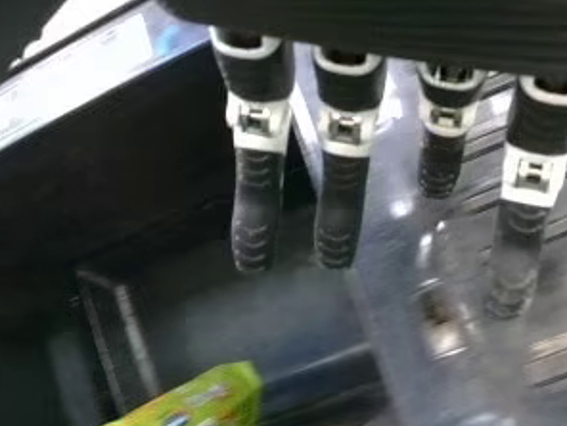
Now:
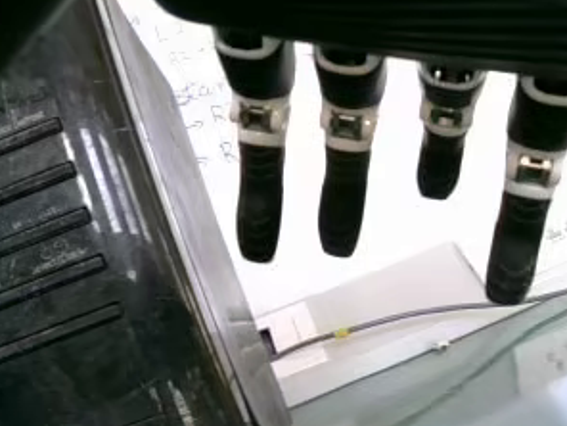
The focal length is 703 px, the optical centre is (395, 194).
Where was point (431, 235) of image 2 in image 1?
out of view
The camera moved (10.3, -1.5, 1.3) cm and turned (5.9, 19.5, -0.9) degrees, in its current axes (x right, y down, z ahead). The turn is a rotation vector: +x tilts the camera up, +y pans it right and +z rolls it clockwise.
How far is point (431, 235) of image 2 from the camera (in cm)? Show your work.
Match in image 1: out of view, so can't triangulate
Estimated depth ≈ 78.1 cm
